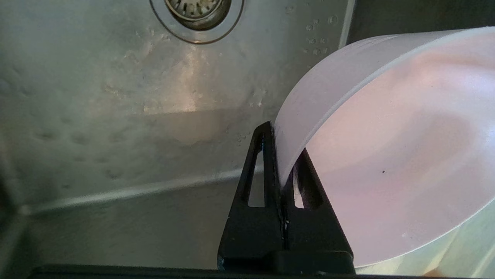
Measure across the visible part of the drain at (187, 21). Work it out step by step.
Actual size ≈ 9.6 cm
Edge pixels: (161, 21), (236, 21)
Size in the image = 236 − 161 = 75 px
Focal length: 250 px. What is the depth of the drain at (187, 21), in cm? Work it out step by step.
Depth = focal length × actual size / size in the image = 250 × 9.6 / 75 = 32.0 cm
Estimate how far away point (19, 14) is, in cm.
24.2
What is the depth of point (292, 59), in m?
0.39
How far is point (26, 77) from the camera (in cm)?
26.2
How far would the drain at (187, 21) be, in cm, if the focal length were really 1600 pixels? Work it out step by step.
Depth = focal length × actual size / size in the image = 1600 × 9.6 / 75 = 204.8 cm
